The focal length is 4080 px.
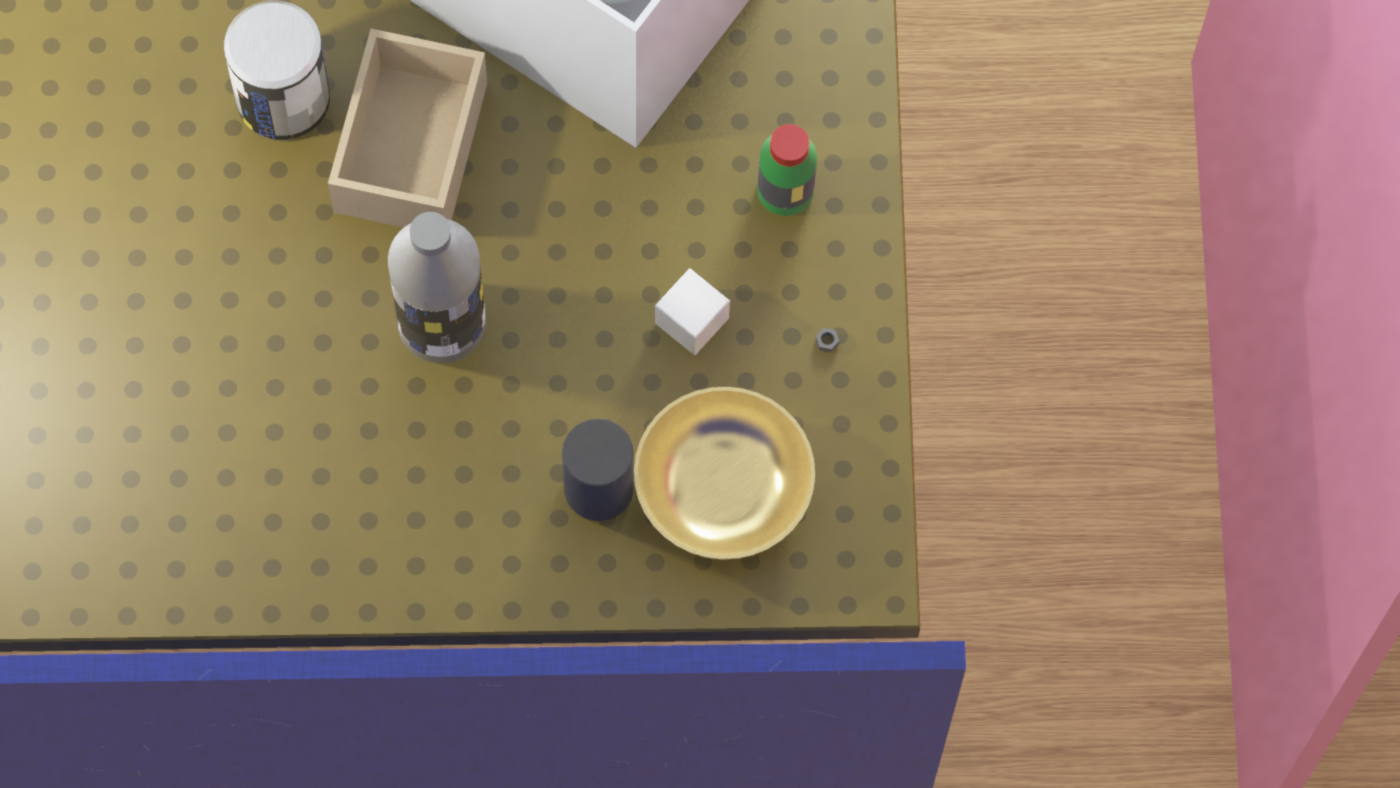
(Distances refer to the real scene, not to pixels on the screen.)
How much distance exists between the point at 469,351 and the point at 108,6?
41.6 cm

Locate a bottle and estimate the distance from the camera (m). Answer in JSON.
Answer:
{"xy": [787, 171], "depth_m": 3.137}

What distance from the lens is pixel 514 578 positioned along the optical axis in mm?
3105

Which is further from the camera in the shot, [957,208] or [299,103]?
[957,208]

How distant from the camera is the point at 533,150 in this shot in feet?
10.575

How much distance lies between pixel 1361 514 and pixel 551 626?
24.82 inches

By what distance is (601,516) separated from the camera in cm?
311.0

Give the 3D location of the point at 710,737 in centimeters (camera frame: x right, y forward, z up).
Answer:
(0.8, 297.2, -25.0)

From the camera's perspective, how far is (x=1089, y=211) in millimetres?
3985

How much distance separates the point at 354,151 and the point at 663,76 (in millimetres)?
252

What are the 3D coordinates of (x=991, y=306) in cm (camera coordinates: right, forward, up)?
(28.2, 395.1, 8.5)

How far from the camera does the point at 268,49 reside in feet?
10.266

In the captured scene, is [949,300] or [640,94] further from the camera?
[949,300]

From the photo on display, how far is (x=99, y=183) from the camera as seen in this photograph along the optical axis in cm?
320.9

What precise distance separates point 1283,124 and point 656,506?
0.727 meters

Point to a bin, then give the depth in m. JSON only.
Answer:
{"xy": [407, 129], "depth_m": 3.224}

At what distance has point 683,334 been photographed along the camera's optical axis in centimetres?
314.4

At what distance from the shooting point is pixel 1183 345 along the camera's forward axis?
3940mm
